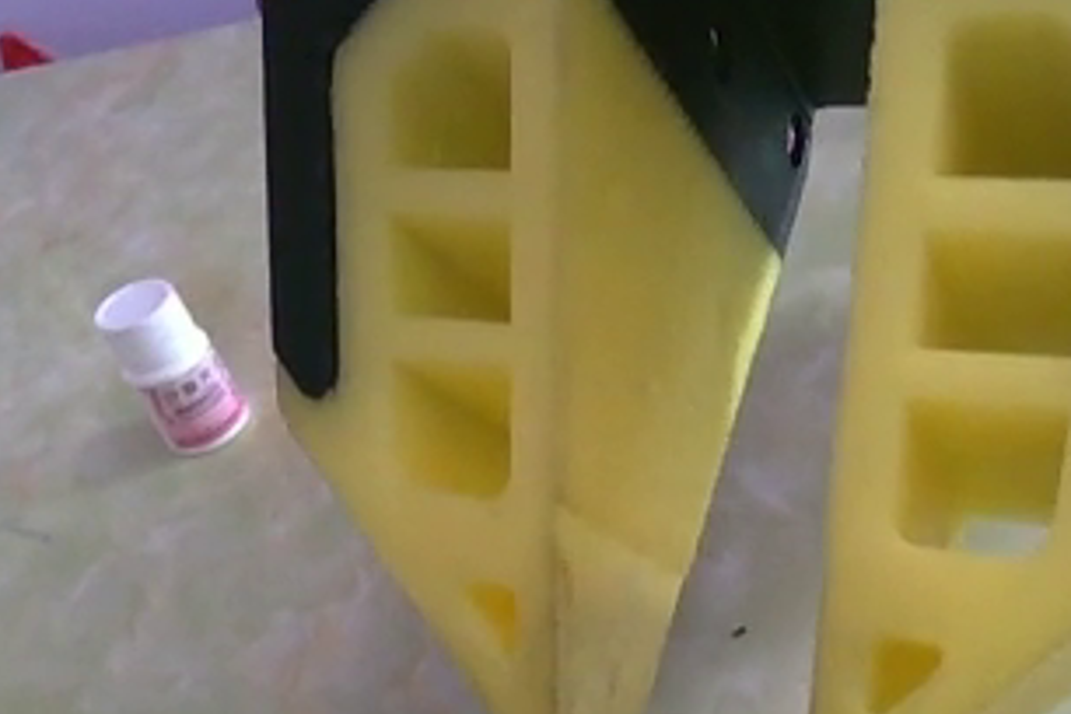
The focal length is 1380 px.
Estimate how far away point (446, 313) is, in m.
0.11
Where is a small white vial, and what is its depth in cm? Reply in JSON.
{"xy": [159, 344], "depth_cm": 41.3}
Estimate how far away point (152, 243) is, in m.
0.55
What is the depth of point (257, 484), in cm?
42.3
